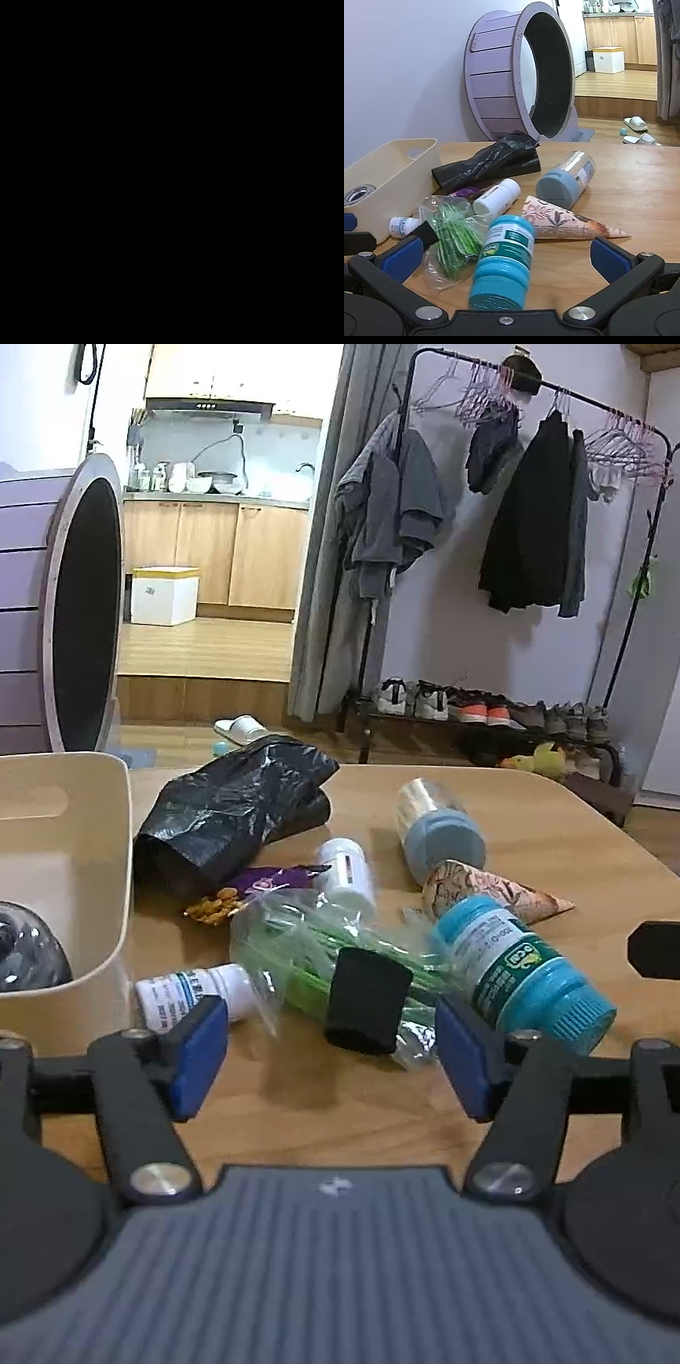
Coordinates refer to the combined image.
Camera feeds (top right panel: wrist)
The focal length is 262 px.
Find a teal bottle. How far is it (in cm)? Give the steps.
Pixel: (504, 258)
Edge pixels: (478, 260), (530, 269)
Size in pixels = √((530 - 478)² + (269 - 260)²) = 53 px
True size ≈ 4.3 cm
Distance = focal length × true size / size in pixels = 262 × 4.3 / 53 = 21.3 cm
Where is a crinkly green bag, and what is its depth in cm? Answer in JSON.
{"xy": [454, 234], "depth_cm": 25.2}
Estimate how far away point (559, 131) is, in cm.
149.6
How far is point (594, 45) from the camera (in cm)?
291.0
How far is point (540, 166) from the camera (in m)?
0.405
